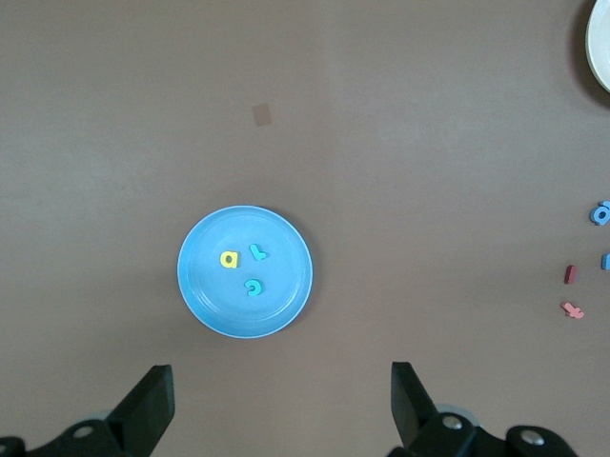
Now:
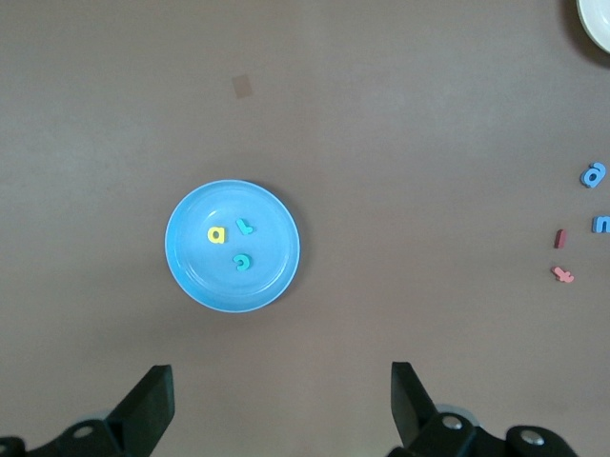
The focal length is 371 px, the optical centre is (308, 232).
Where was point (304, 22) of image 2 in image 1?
[325, 56]
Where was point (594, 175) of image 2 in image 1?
[603, 213]
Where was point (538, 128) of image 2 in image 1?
[548, 165]
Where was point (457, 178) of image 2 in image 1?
[470, 211]
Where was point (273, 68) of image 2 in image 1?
[292, 98]
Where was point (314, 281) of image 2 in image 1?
[324, 309]
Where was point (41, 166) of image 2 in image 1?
[58, 184]
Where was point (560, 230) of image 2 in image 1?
[570, 266]
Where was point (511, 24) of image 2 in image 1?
[523, 66]
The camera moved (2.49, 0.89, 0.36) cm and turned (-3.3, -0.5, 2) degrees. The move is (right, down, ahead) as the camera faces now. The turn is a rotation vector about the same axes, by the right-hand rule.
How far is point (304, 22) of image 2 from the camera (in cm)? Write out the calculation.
Match in image 1: (325, 56)
Lens distortion: small
Corrected for the turn = (325, 56) rotated by (3.3, 0.5, -2) degrees = (322, 28)
Shift in x = 322 - 304 = 18 px
Pixels from centre = 322 - 308 = 14 px
Depth = (focal length × move right - pixels from centre × move ahead) / shift = (371 × 2.49 - 14 × 0.36) / 18 = (923.79 - 5.04) / 18 = 918.75 / 18 = 51.0 cm
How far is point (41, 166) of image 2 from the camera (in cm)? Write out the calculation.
Match in image 1: (58, 184)
Lens distortion: small
Corrected for the turn = (58, 184) rotated by (3.3, 0.5, -2) degrees = (59, 171)
Shift in x = 59 - 41 = 18 px
Pixels from centre = 59 - 308 = -249 px
Depth = (focal length × move right - pixels from centre × move ahead) / shift = (371 × 2.49 - (-249) × 0.36) / 18 = (923.79 - (-89.64)) / 18 = 1013.43 / 18 = 56.3 cm
